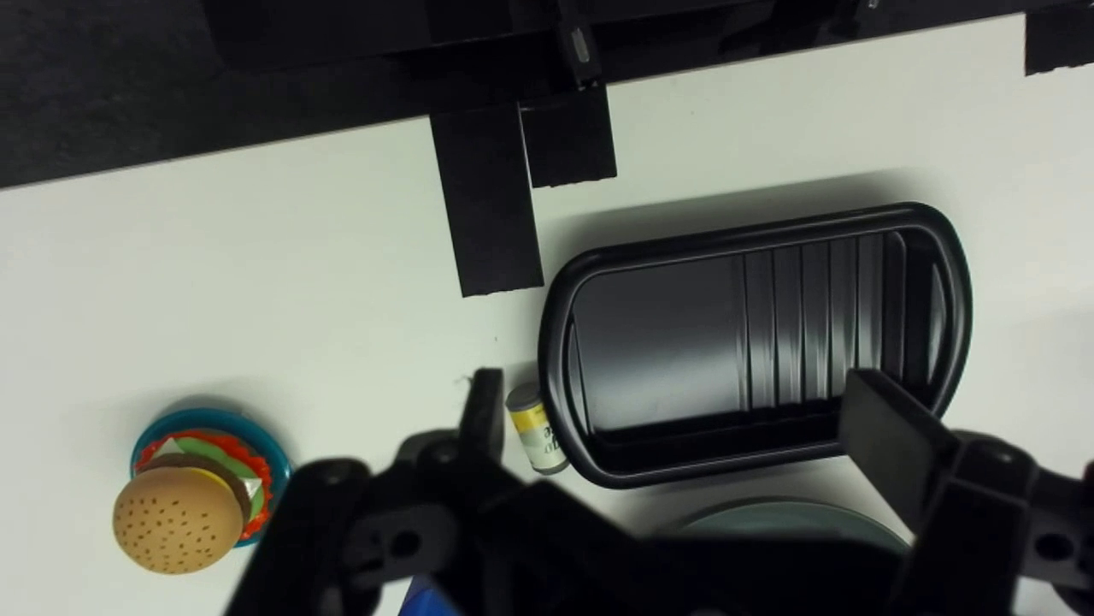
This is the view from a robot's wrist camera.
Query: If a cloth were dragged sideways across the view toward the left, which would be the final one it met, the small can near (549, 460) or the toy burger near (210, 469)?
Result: the toy burger
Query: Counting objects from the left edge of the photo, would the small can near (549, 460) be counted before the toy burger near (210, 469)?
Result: no
